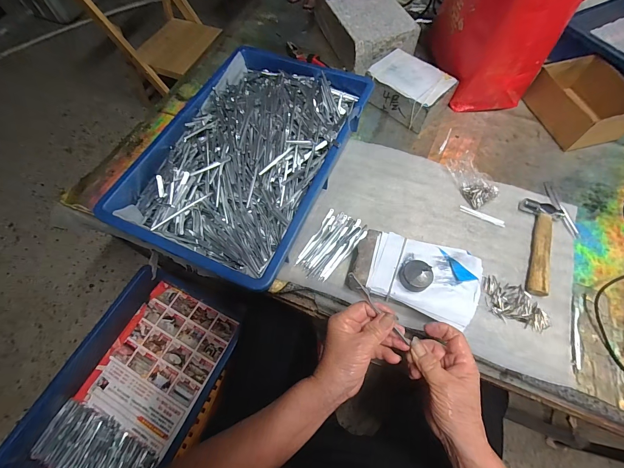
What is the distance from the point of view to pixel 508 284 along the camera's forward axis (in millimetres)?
428

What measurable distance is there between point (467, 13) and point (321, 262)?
0.459m

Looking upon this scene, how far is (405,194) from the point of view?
498 millimetres

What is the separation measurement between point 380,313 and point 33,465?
0.693 metres

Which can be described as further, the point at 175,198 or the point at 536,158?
the point at 536,158

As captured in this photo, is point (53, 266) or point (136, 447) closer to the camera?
point (136, 447)

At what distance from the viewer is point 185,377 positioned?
62.0 cm

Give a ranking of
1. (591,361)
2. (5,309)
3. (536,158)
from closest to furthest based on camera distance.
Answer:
(591,361)
(536,158)
(5,309)

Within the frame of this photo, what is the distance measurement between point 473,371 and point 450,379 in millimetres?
27

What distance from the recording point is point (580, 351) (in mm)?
386

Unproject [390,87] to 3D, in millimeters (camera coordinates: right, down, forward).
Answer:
(143, -267, 531)

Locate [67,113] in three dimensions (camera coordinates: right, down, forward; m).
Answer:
(-0.966, -0.477, 1.154)

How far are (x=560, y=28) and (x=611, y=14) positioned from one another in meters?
0.305

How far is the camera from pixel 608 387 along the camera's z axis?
36.8 centimetres

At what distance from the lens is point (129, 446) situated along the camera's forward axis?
555 millimetres

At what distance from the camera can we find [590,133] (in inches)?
18.98

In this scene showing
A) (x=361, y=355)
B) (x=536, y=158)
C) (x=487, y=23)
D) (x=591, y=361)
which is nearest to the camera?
(x=361, y=355)

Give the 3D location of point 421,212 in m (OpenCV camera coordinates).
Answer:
(0.182, -0.035, 0.485)

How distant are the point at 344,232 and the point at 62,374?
600 mm

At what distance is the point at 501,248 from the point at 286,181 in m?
0.351

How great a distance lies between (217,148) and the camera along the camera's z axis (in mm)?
461

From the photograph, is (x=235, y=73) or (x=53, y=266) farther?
(x=53, y=266)

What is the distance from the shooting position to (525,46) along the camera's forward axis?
0.463 meters
